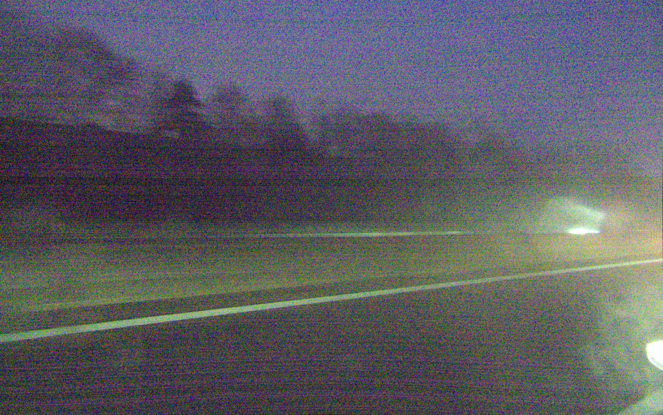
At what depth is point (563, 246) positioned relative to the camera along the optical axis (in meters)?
12.0

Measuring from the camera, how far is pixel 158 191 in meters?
29.0

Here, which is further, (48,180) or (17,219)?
(48,180)

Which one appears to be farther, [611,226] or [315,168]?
[315,168]

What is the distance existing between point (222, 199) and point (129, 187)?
770cm

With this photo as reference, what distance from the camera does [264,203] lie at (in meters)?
34.0

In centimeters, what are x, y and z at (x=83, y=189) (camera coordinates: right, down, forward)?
(-2062, -164, 2798)

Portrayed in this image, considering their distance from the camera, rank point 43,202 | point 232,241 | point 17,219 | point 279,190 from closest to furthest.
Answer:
point 232,241 < point 17,219 < point 43,202 < point 279,190

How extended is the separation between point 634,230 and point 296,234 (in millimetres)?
15671

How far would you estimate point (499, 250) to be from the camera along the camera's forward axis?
33.6 ft

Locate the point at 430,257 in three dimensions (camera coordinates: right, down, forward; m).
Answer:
(2.49, 1.17, 8.78)

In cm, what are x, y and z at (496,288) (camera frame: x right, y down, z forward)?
(320, 148, 669)

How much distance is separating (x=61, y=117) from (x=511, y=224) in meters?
41.2

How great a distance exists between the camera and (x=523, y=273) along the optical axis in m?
8.56

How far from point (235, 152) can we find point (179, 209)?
14.9m

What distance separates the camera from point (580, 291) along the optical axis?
6620 millimetres

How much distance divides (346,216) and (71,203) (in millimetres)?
24456

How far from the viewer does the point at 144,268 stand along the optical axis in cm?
569

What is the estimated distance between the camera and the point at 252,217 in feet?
106

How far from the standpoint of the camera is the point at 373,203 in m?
41.6

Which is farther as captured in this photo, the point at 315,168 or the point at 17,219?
the point at 315,168

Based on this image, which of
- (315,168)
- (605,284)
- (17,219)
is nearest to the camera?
(605,284)

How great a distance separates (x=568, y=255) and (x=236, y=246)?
11124mm
